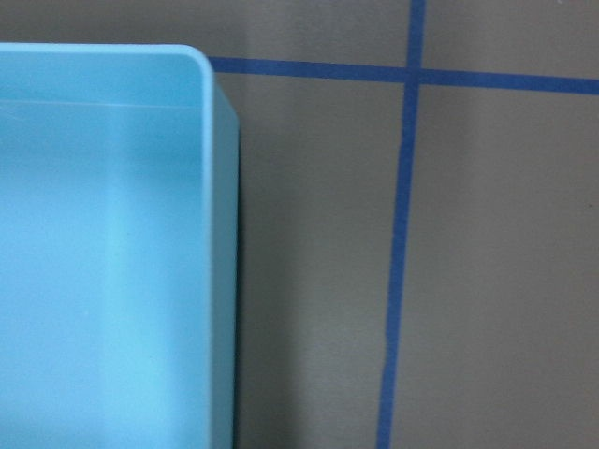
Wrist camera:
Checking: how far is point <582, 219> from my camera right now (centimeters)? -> It's 29.8 centimeters away.
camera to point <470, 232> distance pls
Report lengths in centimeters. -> It's 30.3 centimeters away.
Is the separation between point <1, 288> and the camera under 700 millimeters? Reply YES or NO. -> YES.
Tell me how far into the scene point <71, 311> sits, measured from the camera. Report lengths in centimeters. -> 32.2 centimeters, roughly.
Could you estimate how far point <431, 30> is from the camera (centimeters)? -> Looks like 29.3 centimeters.
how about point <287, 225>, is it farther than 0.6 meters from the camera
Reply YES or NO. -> NO.
